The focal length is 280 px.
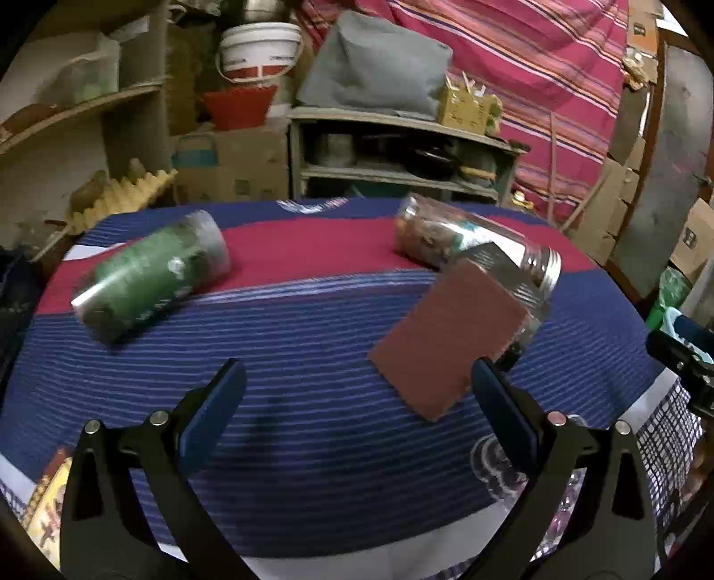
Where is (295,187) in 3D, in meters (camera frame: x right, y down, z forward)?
(-0.195, -0.304, 0.819)

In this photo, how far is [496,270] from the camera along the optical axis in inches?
6.28

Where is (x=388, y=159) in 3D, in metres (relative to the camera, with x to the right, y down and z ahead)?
(0.116, -0.460, 0.946)

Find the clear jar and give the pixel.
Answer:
(472, 241)

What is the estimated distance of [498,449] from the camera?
11.9 centimetres

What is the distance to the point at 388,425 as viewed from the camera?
5.41 inches

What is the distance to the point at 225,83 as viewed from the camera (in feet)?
2.22

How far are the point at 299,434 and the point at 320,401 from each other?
0.076 ft

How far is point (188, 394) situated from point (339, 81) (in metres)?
0.97

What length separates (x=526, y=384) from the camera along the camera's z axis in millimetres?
156

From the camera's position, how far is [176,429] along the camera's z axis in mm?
60

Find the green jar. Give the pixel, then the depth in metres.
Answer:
[152, 272], 0.153 metres

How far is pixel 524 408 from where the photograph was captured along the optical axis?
2.76 inches

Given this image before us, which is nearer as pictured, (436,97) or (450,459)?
(450,459)

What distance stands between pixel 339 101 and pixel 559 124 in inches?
46.89

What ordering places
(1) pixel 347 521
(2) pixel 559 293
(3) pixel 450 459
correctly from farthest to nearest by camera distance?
(2) pixel 559 293, (3) pixel 450 459, (1) pixel 347 521

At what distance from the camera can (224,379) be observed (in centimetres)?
8.9

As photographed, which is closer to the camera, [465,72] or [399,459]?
[399,459]

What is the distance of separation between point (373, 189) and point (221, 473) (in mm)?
969
